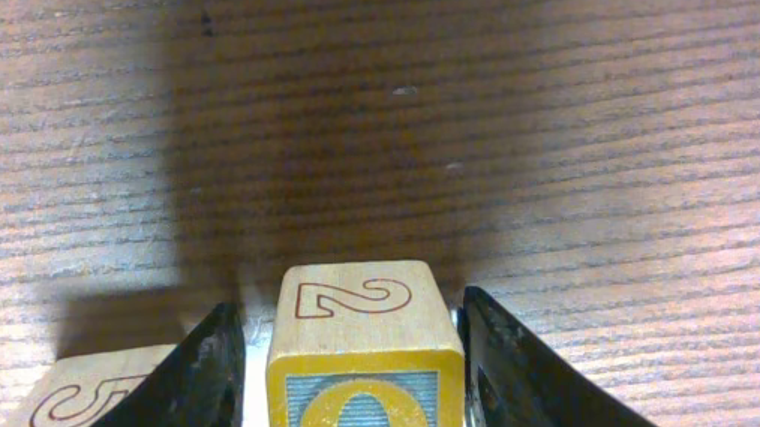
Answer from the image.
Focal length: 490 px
**Could you estimate how far the block near [366, 355] is from the fingertips of the gripper?**
Estimated at 0.02 metres.

